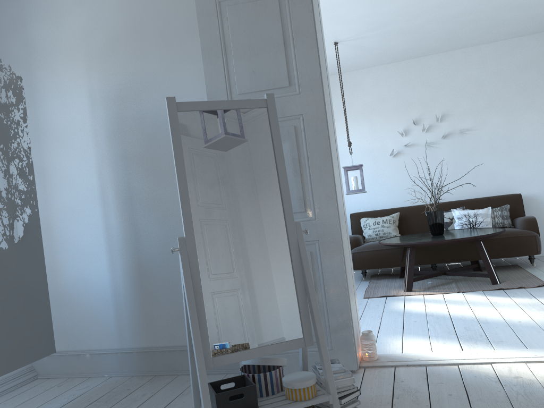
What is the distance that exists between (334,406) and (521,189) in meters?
5.18

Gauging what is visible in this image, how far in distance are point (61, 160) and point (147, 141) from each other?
2.25 feet

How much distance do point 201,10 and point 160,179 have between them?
1.05m

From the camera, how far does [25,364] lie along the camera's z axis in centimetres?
267

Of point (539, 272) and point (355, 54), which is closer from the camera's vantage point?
point (539, 272)

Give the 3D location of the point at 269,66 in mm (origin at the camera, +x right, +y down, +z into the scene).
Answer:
(-14, -836, 2687)

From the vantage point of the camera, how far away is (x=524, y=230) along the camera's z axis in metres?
5.27

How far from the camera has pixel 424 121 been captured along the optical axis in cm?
636

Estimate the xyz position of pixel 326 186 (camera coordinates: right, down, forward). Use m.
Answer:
(0.31, -0.15, 2.65)

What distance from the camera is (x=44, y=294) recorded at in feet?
9.39

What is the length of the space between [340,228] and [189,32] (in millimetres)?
1546

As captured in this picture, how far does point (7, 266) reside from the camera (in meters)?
2.63

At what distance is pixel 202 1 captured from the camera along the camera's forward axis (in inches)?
108

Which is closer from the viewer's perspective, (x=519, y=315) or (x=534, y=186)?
(x=519, y=315)

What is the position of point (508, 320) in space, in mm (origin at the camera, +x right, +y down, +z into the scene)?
(1667, 761, 3319)

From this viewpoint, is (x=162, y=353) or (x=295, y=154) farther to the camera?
(x=162, y=353)

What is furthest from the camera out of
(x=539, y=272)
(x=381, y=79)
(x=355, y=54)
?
(x=381, y=79)

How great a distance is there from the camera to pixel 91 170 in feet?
10.5

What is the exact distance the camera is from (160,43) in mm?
3023

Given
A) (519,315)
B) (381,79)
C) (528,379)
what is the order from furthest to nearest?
(381,79) → (519,315) → (528,379)

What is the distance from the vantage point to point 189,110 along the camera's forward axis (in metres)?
2.02

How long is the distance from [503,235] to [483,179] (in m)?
1.16

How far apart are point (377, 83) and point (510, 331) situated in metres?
4.31
